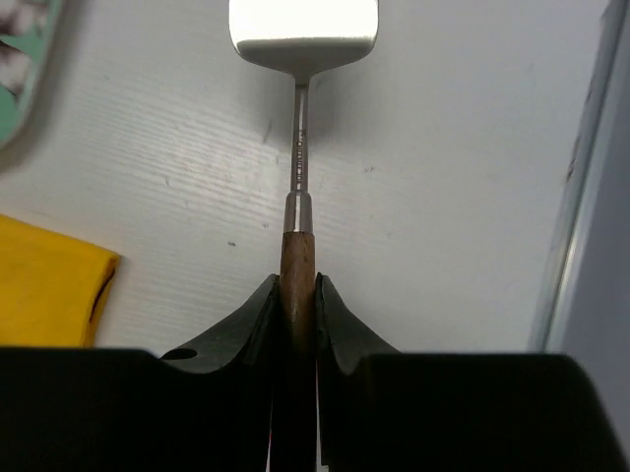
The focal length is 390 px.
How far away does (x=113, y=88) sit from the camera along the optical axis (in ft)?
0.718

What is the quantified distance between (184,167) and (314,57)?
0.108m

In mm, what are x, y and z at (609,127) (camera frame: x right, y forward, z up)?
(194, 251, 76)

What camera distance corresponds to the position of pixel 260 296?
0.388 ft

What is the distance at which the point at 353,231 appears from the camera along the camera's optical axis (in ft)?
0.756

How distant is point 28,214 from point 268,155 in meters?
0.139

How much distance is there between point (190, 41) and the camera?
0.223 metres

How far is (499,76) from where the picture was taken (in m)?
0.239

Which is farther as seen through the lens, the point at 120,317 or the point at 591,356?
the point at 591,356

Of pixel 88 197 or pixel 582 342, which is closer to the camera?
pixel 88 197

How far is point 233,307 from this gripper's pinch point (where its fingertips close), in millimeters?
88

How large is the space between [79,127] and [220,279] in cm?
11.8

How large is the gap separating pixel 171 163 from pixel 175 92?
4.1 centimetres

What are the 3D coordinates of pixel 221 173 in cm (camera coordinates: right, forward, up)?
(-5.4, 22.4, 4.0)

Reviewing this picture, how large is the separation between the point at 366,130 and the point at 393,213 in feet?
0.173

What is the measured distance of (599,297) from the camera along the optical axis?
247 mm

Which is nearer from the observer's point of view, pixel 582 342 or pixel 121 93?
pixel 121 93

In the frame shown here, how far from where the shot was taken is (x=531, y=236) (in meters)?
0.241

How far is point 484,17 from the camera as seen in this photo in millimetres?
239

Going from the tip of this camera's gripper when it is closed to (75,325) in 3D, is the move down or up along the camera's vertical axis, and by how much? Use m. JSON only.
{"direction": "down", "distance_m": 0.028}

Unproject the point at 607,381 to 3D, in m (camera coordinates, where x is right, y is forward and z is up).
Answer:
(0.183, 0.238, -0.087)

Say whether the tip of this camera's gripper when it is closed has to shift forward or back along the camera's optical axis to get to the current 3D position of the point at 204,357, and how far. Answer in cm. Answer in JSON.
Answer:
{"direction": "back", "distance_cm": 7.8}

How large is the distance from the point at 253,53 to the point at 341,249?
118 mm

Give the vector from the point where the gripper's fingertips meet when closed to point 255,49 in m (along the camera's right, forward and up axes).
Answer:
(-0.017, 0.000, 0.092)

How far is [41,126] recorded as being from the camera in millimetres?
215
